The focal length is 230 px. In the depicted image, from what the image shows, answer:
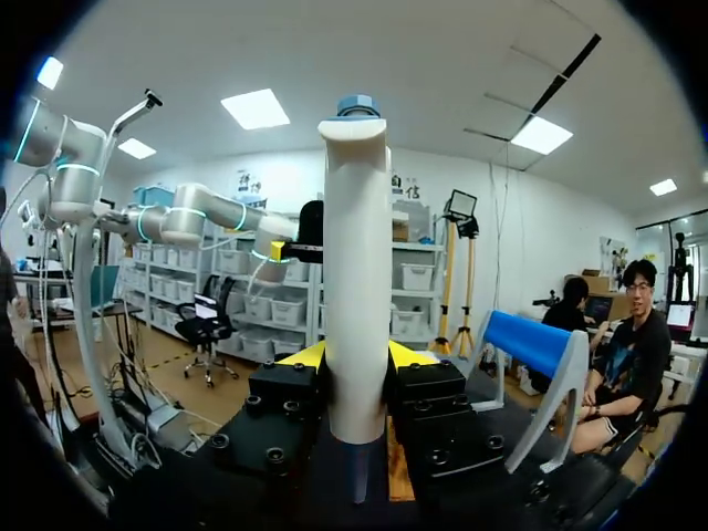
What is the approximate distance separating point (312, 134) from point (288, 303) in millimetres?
1916

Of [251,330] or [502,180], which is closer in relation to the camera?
[251,330]

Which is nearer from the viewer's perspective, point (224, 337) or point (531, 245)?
point (224, 337)

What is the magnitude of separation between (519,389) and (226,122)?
4306mm

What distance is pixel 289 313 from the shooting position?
2024mm

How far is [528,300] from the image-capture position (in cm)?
240.2

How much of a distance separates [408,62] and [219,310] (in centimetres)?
249.9

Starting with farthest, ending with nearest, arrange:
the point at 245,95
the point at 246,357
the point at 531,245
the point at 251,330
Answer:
the point at 531,245
the point at 251,330
the point at 246,357
the point at 245,95

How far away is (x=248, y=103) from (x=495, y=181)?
9.902ft

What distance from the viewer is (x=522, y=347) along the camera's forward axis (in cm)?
29.6

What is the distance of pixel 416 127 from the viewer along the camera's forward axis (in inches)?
84.82

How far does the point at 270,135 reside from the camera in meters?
2.446

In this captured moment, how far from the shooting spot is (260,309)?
2.088 meters

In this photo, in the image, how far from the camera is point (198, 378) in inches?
59.93

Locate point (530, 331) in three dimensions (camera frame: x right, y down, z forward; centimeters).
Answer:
(28.3, 12.0, 29.4)

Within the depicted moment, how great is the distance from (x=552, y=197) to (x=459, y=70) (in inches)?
97.96

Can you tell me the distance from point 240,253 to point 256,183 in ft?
3.837

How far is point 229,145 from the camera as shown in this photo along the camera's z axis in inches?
102.26

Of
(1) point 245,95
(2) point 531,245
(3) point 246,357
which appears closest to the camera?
(1) point 245,95

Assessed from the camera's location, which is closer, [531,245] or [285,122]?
[285,122]

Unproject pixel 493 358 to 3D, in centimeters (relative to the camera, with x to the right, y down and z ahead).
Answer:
(167.5, 124.7, 234.2)

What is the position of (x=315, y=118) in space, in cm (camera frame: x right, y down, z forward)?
(-45.2, -147.7, 213.6)

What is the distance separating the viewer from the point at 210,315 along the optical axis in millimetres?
1726
